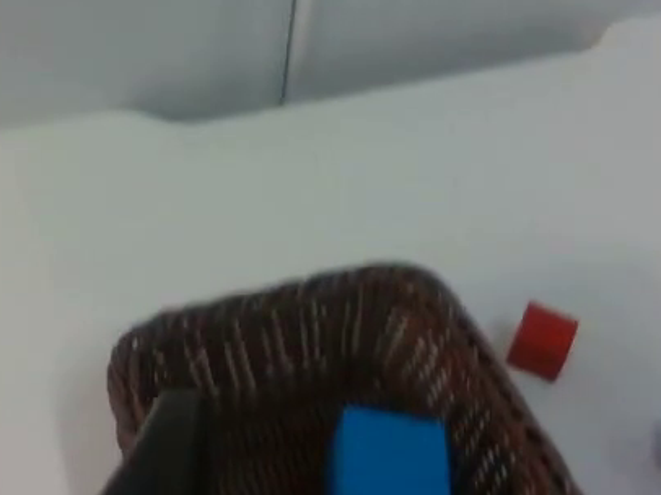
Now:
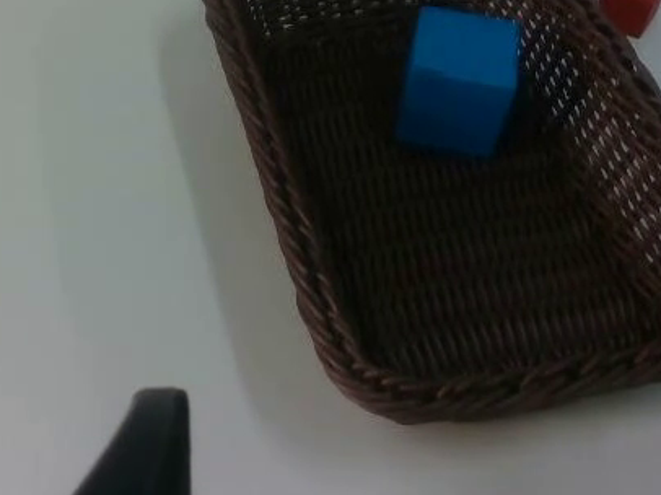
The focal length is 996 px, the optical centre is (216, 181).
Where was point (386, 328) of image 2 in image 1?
out of view
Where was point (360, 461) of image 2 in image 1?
out of view
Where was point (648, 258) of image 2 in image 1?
out of view
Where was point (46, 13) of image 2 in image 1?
out of view
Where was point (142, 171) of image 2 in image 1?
out of view
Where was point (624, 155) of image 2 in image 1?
out of view
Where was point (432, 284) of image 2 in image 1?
out of view
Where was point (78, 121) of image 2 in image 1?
out of view
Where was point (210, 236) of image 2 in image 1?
out of view
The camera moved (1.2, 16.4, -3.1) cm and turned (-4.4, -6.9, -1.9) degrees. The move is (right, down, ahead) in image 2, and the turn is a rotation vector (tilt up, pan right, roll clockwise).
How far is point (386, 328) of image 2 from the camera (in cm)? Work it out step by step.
In image 1: out of view, so can't triangulate
Depth ≈ 45.1 cm
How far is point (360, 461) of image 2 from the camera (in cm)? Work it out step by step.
In image 1: out of view, so can't triangulate
Depth ≈ 42.0 cm
